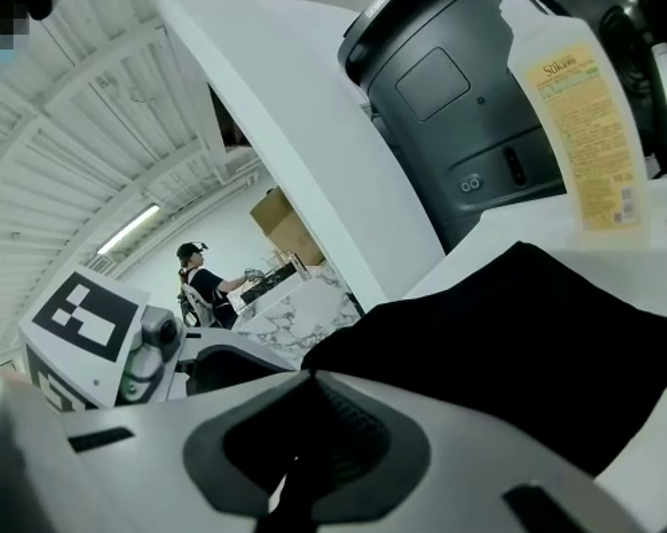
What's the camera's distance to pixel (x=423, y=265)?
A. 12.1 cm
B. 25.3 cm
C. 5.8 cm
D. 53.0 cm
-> D
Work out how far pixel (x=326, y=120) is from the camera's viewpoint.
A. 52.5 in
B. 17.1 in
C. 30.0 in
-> B
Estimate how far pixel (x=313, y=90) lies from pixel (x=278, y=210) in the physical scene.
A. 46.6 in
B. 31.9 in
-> A
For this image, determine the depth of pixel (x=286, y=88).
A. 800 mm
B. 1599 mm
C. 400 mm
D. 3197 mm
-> C
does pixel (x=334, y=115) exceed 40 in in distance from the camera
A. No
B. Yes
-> A
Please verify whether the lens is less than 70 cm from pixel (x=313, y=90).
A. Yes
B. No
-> A
